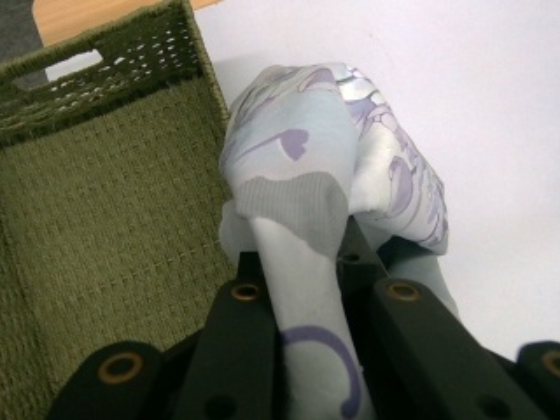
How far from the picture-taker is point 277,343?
0.219 feet

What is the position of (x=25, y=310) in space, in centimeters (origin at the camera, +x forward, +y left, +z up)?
(36.1, 25.1, -9.9)

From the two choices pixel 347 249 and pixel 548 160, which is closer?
pixel 347 249

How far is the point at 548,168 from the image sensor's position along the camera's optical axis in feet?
1.406

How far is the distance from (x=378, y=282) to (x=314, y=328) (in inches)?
0.79

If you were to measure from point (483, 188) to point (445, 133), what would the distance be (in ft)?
0.237

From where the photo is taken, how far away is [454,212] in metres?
0.417

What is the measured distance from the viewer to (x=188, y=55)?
1.224 ft

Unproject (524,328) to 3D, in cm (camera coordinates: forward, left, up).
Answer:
(40.9, -25.7, -12.5)

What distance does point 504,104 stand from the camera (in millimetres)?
432

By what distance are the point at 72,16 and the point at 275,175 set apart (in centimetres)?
46.8

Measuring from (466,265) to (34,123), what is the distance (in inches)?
18.48

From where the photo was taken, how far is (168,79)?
398mm

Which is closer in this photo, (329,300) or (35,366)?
(329,300)

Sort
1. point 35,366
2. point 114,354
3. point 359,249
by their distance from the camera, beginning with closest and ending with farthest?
point 114,354 < point 359,249 < point 35,366

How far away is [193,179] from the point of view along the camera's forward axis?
394mm

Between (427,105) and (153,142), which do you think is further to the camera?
(427,105)

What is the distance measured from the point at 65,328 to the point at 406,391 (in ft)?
1.310

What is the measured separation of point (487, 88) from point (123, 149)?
405 mm

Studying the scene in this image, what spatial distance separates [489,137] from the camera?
0.427m

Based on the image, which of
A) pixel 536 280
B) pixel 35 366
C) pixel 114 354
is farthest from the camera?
pixel 536 280

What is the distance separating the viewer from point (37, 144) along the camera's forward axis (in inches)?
15.25

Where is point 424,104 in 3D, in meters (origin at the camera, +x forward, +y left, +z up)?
(0.426, -0.159, 0.117)
